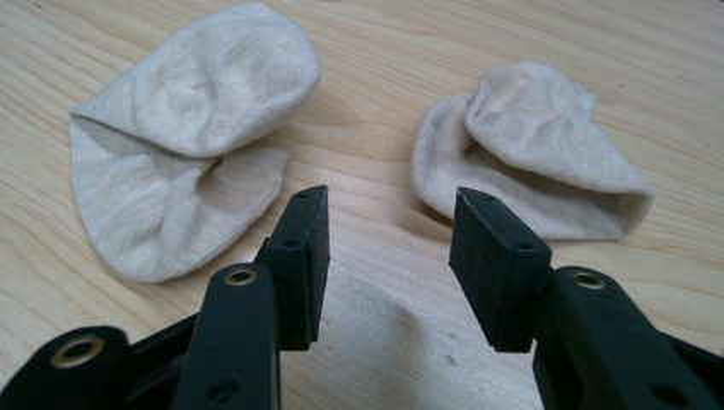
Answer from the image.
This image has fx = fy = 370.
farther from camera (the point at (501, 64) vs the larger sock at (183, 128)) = the point at (501, 64)
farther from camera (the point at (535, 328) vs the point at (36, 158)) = the point at (36, 158)
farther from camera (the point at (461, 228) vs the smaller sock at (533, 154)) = the smaller sock at (533, 154)
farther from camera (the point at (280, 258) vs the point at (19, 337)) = the point at (19, 337)
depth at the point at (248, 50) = 13 cm
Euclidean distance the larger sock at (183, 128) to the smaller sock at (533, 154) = 13 cm
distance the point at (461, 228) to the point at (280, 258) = 5 cm
